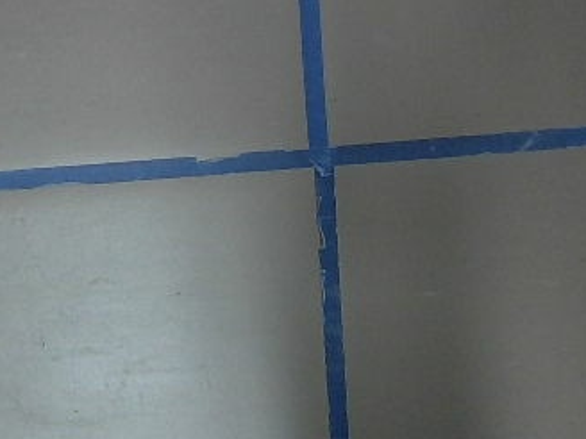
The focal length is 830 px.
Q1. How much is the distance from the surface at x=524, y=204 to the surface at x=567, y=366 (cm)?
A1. roughly 8.8 cm

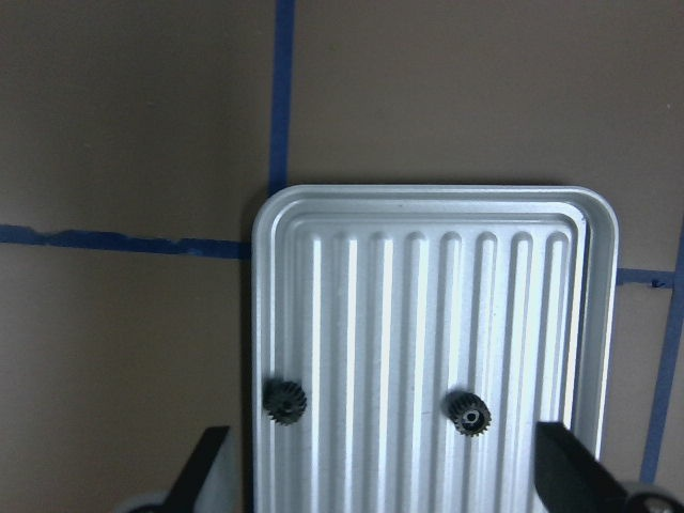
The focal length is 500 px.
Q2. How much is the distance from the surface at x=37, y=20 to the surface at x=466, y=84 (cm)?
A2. roughly 23.0 cm

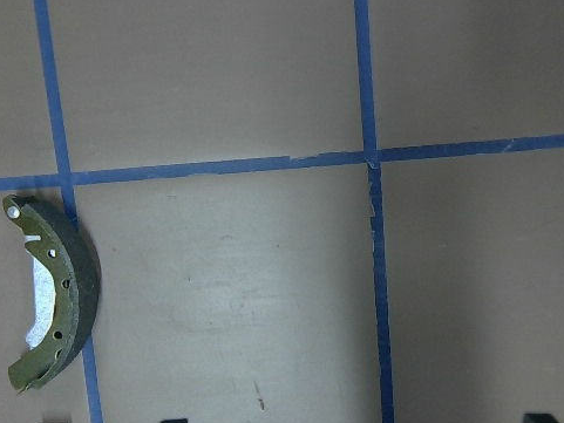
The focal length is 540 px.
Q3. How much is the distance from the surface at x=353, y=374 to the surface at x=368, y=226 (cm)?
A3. roughly 12.2 cm

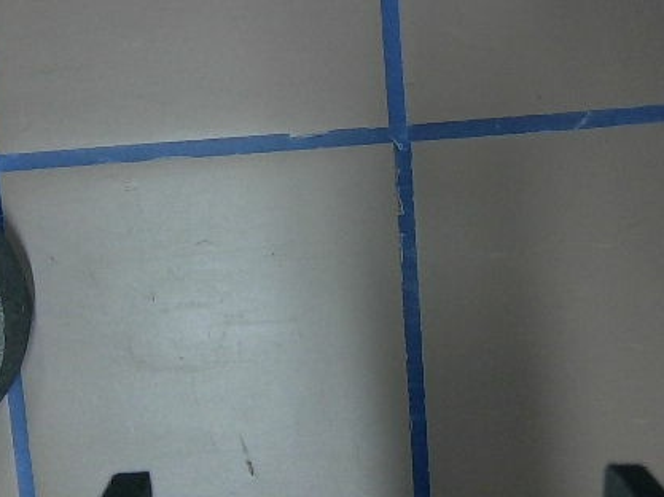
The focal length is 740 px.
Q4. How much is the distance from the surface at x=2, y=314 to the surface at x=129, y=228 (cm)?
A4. roughly 8.5 cm

